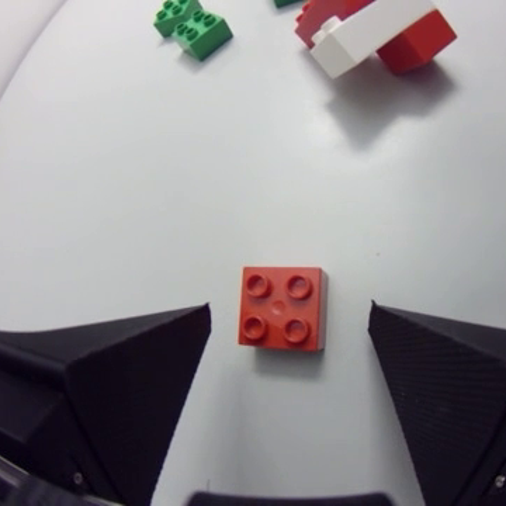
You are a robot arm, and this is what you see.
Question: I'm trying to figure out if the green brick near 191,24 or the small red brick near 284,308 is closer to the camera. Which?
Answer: small red brick

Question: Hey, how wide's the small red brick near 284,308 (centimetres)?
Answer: 3.2

